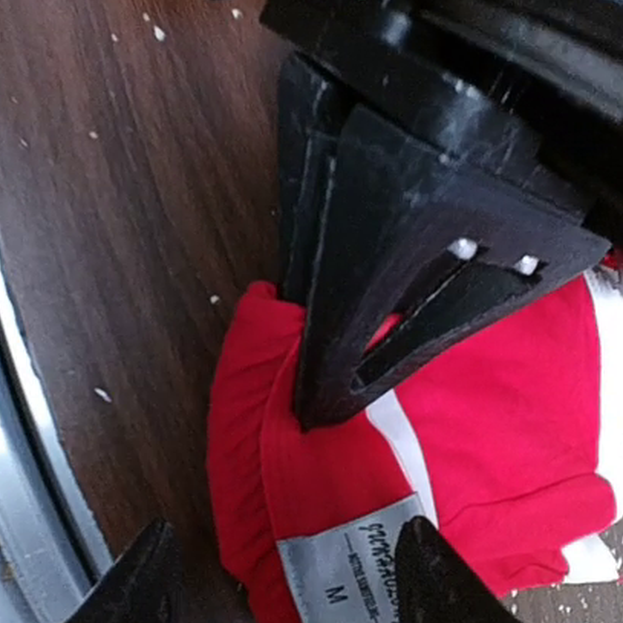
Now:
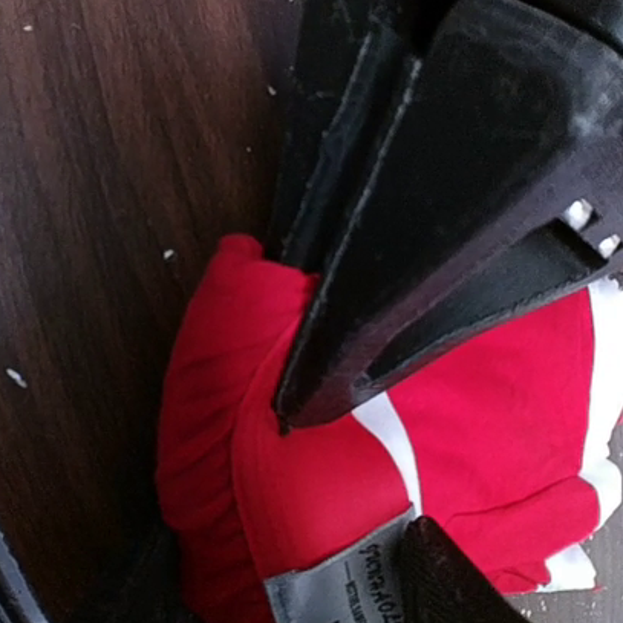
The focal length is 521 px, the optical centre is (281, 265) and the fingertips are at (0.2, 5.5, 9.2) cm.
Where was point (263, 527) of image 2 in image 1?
[280, 501]
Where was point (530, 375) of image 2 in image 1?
[535, 381]
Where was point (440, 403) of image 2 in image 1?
[445, 407]
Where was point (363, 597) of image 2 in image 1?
[368, 570]
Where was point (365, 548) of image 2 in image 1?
[367, 526]
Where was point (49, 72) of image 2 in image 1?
[113, 168]
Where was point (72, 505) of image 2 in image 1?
[146, 490]
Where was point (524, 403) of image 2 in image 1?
[531, 406]
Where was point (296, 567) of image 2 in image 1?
[305, 533]
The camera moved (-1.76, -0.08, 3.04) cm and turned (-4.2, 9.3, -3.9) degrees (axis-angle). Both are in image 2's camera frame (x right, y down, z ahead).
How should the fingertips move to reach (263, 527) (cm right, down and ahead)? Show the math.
Same point in image 1: (280, 501)
Lens distortion: large, but it mostly cancels out here
Corrected for the turn = (280, 501) rotated by (4.2, -9.3, 3.9) degrees = (181, 456)
Shift in x = 181 − 263 = -82 px
Pixels from centre = 181 − 281 = -100 px
Depth = (focal length × move right − pixels from centre × move ahead) / shift = (521 × (-1.76) − (-100) × 3.04) / (-82) = (-916.96 − (-304)) / (-82) = -612.96 / (-82) = 7.5 cm
Right of the camera ≈ -0.3 cm
Down from the camera ≈ 4.1 cm
Offset = (right, down, depth) − fingertips = (-0.3, 4.1, 7.5) − (0.2, 5.5, 9.2) = (-0.5, -1.4, -1.7) cm
Between the fingers? no
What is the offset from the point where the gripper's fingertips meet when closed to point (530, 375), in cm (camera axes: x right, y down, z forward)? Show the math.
Same point in image 1: (535, 381)
Lens distortion: large, but it mostly cancels out here
Corrected for the turn = (535, 381) rotated by (4.2, -9.3, 3.9) degrees = (428, 349)
Shift in x = 428 − 530 = -102 px
Pixels from centre = 428 − 281 = 147 px
Depth = (focal length × move right − pixels from centre × move ahead) / shift = (521 × (-1.76) − 147 × 3.04) / (-102) = (-916.96 − 446.88) / (-102) = -1363.84 / (-102) = 13.4 cm
Right of the camera ≈ 7.1 cm
Down from the camera ≈ 3.1 cm
Offset = (right, down, depth) − fingertips = (7.1, 3.1, 13.4) − (0.2, 5.5, 9.2) = (6.9, -2.4, 4.2) cm
Between the fingers? no
